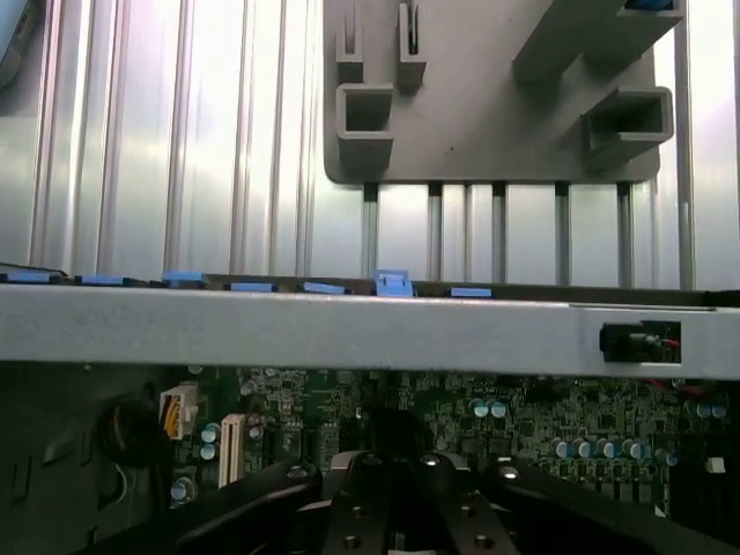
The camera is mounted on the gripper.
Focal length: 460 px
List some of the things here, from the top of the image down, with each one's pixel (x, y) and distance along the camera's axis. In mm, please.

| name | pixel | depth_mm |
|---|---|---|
| gray plastic tool holder | [415, 90] | 282 |
| blue plastic clip | [174, 278] | 127 |
| blue plastic clip | [387, 282] | 140 |
| green circuit board | [611, 437] | 252 |

